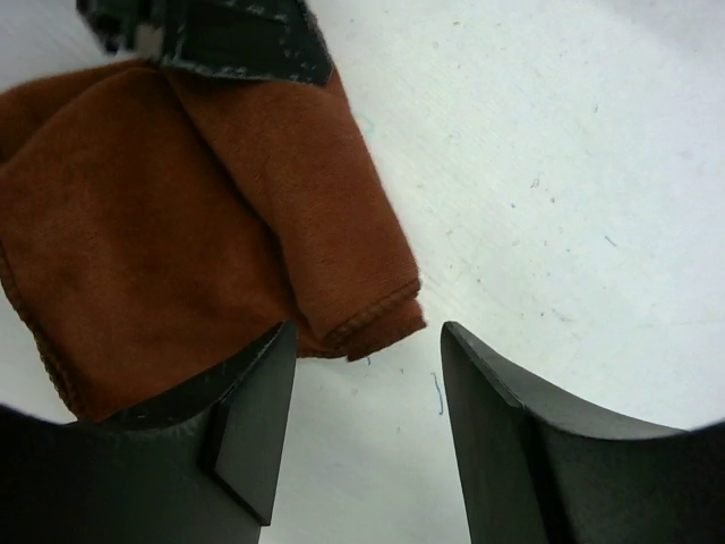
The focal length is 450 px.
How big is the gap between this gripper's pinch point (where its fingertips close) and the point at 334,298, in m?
0.025

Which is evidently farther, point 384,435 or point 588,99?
point 588,99

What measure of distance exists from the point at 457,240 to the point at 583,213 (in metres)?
0.086

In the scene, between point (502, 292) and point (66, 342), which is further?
point (502, 292)

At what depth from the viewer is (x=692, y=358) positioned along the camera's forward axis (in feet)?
0.954

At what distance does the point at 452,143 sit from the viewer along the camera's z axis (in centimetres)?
24.8

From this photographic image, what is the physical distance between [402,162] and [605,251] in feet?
0.457

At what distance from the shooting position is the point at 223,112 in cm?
18.1

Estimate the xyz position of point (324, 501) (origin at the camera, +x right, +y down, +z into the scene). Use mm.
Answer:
(-25, 116, 230)

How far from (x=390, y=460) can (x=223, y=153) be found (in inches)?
6.88

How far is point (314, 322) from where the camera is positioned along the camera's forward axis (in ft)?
0.573

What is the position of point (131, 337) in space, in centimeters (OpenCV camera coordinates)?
(-10.0, 2.4, 18.5)

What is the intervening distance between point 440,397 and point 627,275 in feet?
0.469

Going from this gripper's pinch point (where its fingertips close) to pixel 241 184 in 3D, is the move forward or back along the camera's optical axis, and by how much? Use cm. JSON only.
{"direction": "forward", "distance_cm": 3.5}

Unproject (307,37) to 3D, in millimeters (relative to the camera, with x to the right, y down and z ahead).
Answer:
(-27, -101, 185)

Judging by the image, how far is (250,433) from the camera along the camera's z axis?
0.308 ft

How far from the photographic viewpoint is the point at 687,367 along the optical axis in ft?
0.950

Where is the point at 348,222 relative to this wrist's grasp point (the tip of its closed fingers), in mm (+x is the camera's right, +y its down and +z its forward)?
(-8, -40, 24)

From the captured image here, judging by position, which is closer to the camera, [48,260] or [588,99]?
[48,260]

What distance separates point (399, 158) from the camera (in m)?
0.240

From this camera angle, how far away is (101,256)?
0.592ft

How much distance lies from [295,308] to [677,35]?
0.992ft

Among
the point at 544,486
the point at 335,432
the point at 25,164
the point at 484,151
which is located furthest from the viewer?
the point at 484,151

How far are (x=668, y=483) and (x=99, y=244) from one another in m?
0.199

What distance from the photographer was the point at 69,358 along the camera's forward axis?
0.181m

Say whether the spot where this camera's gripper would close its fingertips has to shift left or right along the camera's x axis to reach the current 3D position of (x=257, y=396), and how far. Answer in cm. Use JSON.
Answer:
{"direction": "left", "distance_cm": 2.4}

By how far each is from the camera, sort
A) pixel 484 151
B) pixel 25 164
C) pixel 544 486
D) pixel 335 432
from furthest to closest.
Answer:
pixel 484 151, pixel 335 432, pixel 25 164, pixel 544 486
